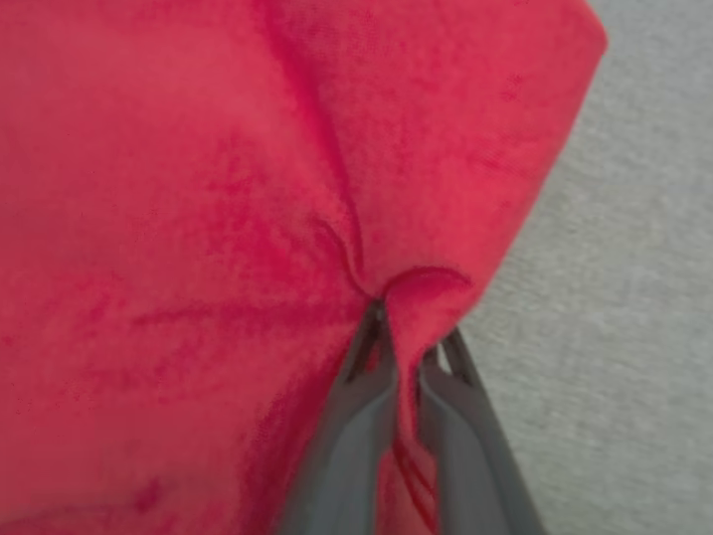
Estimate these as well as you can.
Tell me: the surface at (558, 195) or the surface at (61, 313), which is nearer the camera?
Answer:
the surface at (61, 313)
From where this photo was taken, how far away is the surface at (709, 64)?
Answer:
15.7 centimeters
How far is the surface at (184, 10) from me, looking through this camera?
Answer:
13.1 centimeters
